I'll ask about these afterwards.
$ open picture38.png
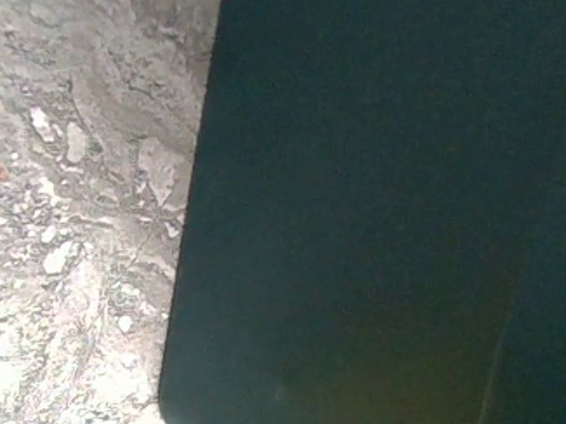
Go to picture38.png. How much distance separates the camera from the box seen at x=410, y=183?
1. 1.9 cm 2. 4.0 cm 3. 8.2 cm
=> 3
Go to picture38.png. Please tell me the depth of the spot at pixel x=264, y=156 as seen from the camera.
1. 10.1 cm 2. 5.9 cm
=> 1
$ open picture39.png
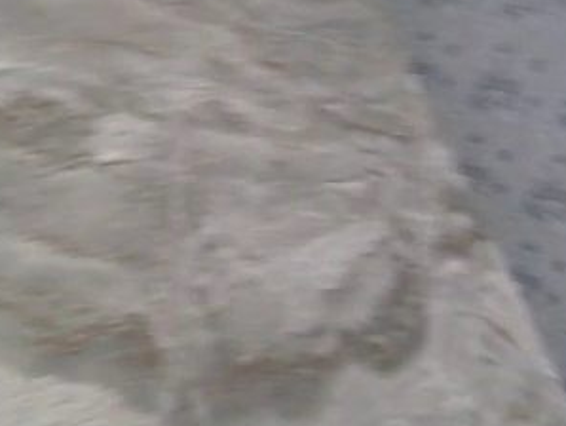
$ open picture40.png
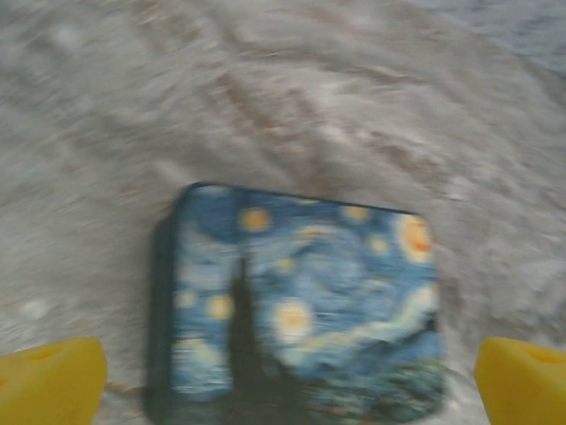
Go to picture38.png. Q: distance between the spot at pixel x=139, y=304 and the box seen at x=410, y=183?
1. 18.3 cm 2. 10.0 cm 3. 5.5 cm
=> 3
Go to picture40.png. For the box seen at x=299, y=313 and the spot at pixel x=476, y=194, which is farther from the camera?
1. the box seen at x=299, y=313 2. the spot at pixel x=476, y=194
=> 2
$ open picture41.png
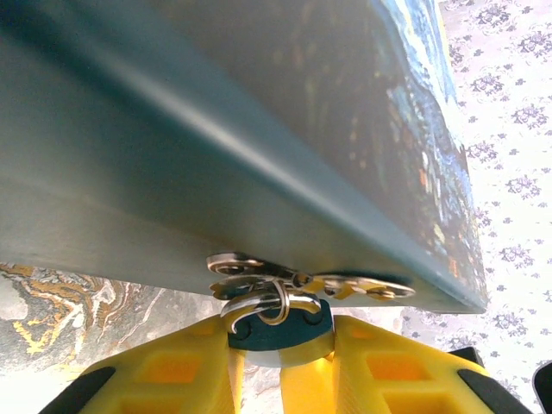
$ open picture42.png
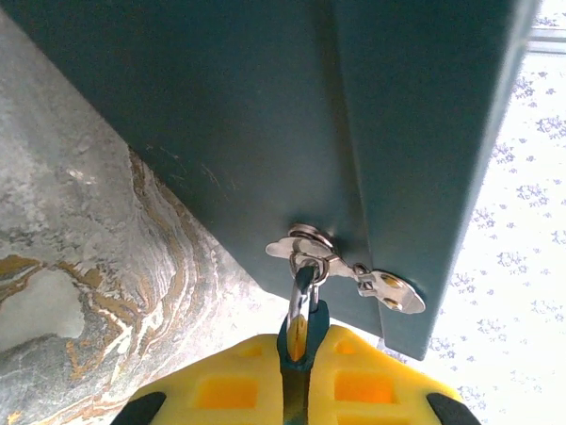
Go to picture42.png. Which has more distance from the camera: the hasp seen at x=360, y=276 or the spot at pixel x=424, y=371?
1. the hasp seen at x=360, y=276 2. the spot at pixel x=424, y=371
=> 2
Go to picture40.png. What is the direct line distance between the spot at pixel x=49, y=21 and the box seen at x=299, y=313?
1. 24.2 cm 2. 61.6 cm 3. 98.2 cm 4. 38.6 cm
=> 1
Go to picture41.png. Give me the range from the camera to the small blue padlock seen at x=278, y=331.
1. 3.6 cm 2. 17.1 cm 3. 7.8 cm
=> 3
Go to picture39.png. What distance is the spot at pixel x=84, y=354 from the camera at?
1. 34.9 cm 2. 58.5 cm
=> 1
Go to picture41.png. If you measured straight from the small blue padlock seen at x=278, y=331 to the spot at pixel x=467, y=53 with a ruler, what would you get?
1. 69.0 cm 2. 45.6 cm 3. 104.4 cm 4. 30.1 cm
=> 1
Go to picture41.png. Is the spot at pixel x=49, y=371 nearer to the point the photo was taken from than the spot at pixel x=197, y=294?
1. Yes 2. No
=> 1
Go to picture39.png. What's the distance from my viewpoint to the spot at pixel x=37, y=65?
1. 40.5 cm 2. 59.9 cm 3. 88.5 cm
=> 1
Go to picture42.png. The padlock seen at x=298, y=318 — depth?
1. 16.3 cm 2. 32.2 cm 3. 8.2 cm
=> 3
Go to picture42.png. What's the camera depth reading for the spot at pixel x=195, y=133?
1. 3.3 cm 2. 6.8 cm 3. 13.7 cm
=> 2
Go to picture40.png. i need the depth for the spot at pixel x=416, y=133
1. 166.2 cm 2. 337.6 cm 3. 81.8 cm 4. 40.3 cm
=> 4
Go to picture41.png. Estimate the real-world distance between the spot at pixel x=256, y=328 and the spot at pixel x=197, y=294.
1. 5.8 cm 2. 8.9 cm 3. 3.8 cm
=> 2
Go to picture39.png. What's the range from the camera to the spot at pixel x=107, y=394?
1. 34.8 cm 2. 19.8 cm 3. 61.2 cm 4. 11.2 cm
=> 1
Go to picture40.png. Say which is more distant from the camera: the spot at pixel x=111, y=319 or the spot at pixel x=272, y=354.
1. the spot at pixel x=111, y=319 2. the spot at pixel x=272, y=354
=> 1
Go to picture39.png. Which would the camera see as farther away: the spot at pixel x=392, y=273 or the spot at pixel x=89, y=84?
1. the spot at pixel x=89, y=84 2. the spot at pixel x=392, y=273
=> 2
